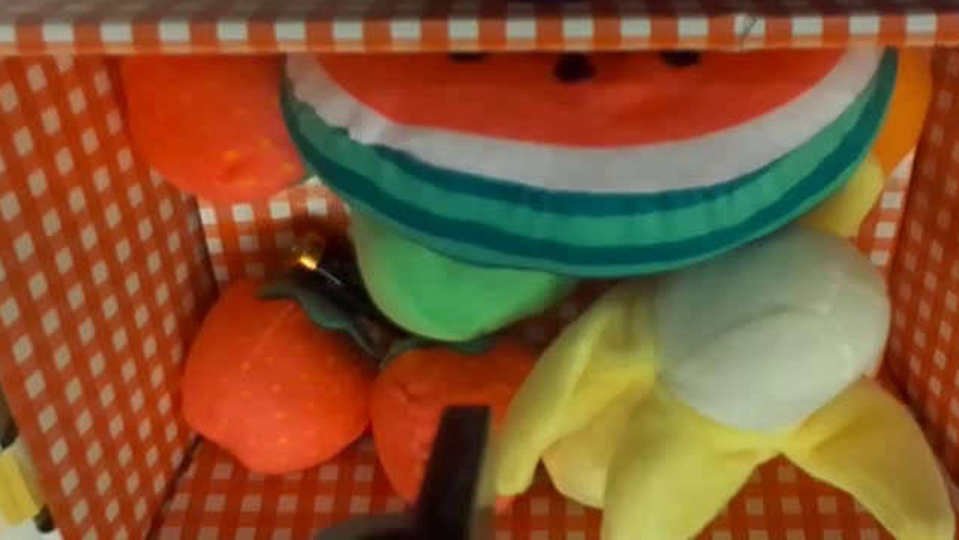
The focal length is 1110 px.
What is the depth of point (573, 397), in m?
0.273
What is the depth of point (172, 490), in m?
0.334
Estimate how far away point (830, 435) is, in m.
0.277
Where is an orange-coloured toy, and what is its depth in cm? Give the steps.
Position in the image: (274, 374)
Opposite edges: (198, 333), (352, 441)
Apparent size = √((352 - 198)² + (441 - 333)²) = 188 px
Real size ≈ 5.3 cm
Depth = focal length · real size / apparent size = 1110 · 5.3 / 188 = 31.3 cm
